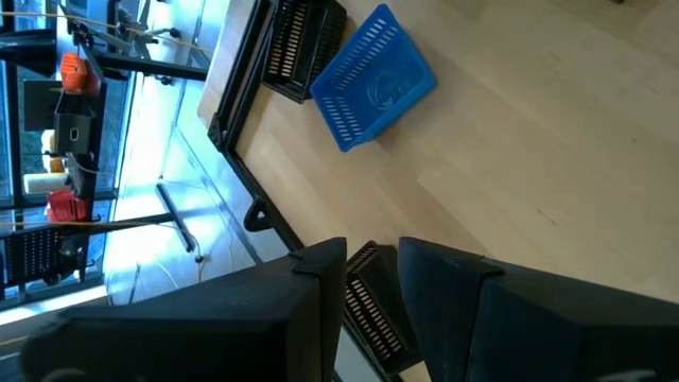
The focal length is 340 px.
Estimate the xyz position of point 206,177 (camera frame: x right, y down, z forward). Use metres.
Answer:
(-1.131, -0.144, 2.848)

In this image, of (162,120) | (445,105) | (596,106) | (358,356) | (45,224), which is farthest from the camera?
(162,120)

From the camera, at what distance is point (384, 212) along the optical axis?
0.503m

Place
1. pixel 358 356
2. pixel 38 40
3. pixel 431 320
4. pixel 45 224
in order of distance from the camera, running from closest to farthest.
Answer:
pixel 431 320
pixel 358 356
pixel 45 224
pixel 38 40

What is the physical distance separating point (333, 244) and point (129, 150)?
455.2 cm

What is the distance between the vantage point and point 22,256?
2.044m

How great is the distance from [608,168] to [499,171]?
99mm

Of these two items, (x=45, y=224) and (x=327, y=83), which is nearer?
(x=327, y=83)

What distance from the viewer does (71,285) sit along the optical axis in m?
3.917

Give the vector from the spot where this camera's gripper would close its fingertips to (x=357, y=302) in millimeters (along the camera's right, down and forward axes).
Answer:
(11, 140, 398)

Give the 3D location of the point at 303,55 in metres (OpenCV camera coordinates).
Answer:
(-0.065, -0.236, 0.580)

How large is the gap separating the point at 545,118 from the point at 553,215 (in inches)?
3.95

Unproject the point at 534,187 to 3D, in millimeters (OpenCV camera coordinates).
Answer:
(202, -8, 361)

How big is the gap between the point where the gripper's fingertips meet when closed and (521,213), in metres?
0.321

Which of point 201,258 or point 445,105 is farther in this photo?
point 201,258

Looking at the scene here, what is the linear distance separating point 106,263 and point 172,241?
1685mm

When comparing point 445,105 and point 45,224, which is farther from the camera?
point 45,224

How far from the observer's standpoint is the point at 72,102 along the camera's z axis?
6.330 feet

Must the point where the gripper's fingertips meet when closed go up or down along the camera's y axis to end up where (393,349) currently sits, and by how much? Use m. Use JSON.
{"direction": "down", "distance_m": 0.199}

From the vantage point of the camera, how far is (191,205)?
3093 millimetres

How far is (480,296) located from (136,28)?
3.676m

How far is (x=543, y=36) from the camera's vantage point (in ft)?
1.130

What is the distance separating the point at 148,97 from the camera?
11.695 feet

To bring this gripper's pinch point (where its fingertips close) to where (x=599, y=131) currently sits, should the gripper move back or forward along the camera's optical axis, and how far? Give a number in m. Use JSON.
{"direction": "forward", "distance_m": 0.209}

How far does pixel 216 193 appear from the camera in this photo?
273.9cm

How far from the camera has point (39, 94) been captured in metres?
1.905

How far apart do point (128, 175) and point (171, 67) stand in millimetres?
2296
